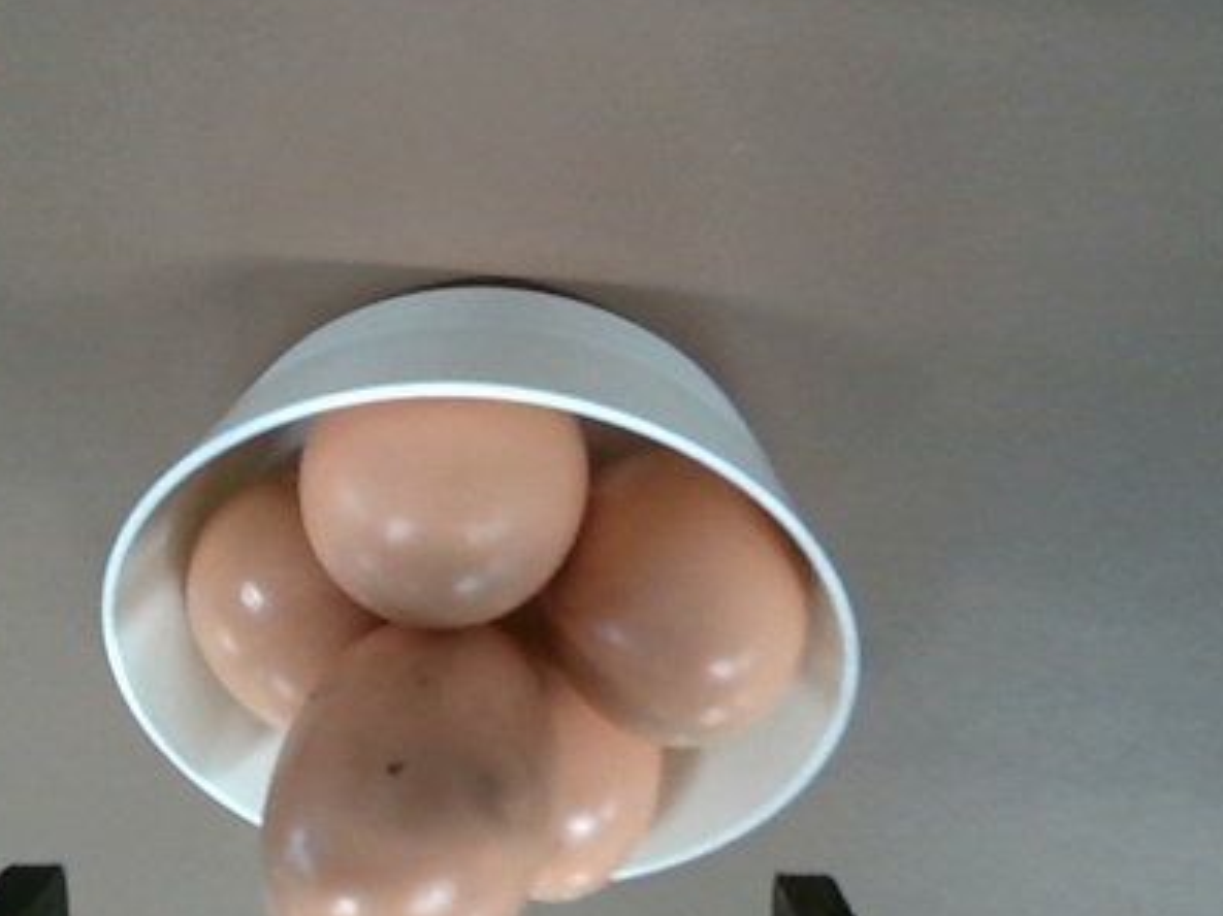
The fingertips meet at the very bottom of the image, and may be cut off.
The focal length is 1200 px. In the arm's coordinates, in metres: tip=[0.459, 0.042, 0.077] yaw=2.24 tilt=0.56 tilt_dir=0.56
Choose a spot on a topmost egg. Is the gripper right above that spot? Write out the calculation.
Topmost egg: pixel (413, 806)
Spot straight below the gripper: (430, 898)
Error right in the image ≈ -0.001 m
Error up in the image ≈ 0.018 m
Image right, in the arm's axes = (cos(yaw), sin(yaw)) = (cos(2.24), sin(2.24)) = (-0.620, 0.784)
Image up, in the arm's axes = (-sin(yaw), cos(yaw)) = (-0.784, -0.620)
Move = error right × image right + error up × image up = -0.001 × (-0.620, 0.784) + 0.018 × (-0.784, -0.620) = (-0.013, -0.012) m
Target = tip + move = (0.459, 0.042) + (-0.013, -0.012) = (0.446, 0.030) m
Length of the move = √((-0.013)² + (-0.012)²) = 0.018 m
Lined up (within 0.02 m)? 0.018 < 0.02, so yes
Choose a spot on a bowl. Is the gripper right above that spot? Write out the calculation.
Bowl: pixel (750, 462)
Spot straight below the gripper: (430, 898)
Error right in the image ≈ 0.044 m
Error up in the image ≈ 0.039 m
Image right, in the arm's axes = (cos(yaw), sin(yaw)) = (cos(2.24), sin(2.24)) = (-0.620, 0.784)
Image up, in the arm's axes = (-sin(yaw), cos(yaw)) = (-0.784, -0.620)
Move = error right × image right + error up × image up = 0.044 × (-0.620, 0.784) + 0.039 × (-0.784, -0.620) = (-0.058, 0.010) m
Target = tip + move = (0.459, 0.042) + (-0.058, 0.010) = (0.401, 0.052) m
Length of the move = √((-0.058)² + 0.010²) = 0.059 m
Lined up (within 0.02 m)? 0.059 ≥ 0.02, so no
